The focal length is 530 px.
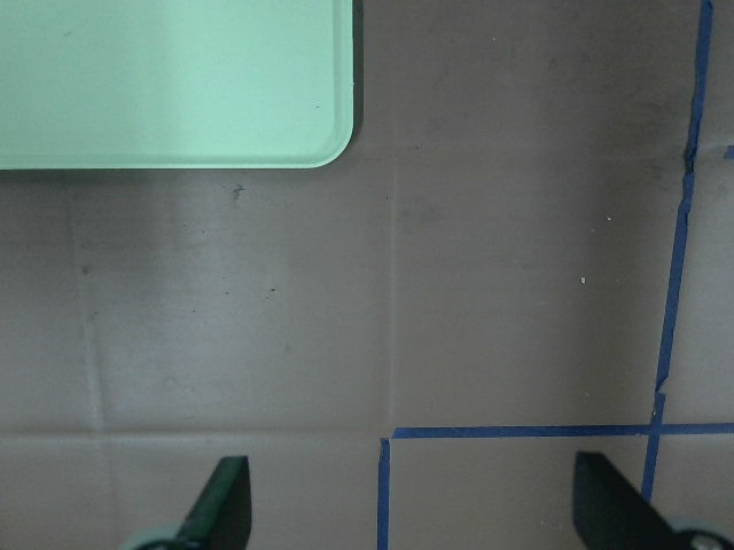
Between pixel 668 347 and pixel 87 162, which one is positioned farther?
pixel 668 347

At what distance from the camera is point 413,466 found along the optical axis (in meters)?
0.458

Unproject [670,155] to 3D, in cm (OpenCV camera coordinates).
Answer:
(23.1, -9.3, 40.6)

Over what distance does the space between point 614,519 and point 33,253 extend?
0.433 m

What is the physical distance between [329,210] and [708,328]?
325 millimetres

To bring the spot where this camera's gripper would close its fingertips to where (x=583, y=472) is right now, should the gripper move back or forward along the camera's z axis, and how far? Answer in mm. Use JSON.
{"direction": "back", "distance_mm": 21}

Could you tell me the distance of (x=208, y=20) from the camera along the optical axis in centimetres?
37.8

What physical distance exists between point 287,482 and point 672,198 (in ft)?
1.282

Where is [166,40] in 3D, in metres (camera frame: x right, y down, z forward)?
(-0.144, -0.169, 0.380)

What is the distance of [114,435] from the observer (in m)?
0.441

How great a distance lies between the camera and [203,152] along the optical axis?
39.8 cm

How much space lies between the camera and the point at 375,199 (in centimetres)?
40.9

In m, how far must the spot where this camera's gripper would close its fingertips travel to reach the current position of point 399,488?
0.328

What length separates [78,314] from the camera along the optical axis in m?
0.419

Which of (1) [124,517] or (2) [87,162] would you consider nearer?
(2) [87,162]

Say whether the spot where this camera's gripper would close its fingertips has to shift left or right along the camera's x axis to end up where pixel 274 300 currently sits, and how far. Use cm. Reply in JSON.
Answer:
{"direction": "left", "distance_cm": 8.7}

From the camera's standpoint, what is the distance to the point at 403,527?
0.471 metres

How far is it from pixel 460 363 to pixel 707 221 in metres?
0.224

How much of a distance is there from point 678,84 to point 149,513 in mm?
548

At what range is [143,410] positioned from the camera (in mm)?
438

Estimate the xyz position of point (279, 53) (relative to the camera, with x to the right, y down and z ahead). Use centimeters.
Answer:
(-6.4, -16.2, 38.4)

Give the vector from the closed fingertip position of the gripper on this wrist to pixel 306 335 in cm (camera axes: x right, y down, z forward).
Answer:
(-6.2, -1.1, 27.0)

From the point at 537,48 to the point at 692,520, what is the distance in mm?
429

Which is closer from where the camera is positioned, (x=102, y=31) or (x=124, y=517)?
(x=102, y=31)

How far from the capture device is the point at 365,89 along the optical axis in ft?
1.284
